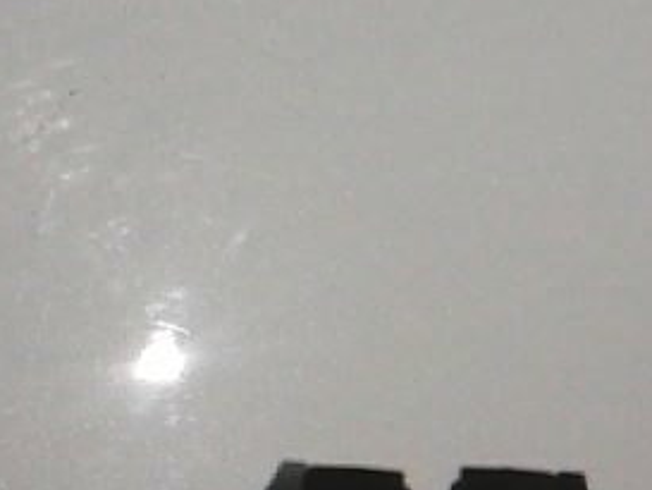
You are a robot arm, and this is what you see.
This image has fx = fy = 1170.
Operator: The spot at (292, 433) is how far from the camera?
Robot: 0.345 m
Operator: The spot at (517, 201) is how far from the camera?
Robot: 0.398 m
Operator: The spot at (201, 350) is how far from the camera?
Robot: 0.362 m
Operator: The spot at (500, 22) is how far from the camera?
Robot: 0.449 m
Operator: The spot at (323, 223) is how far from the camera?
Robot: 0.391 m
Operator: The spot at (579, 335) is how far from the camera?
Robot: 0.367 m
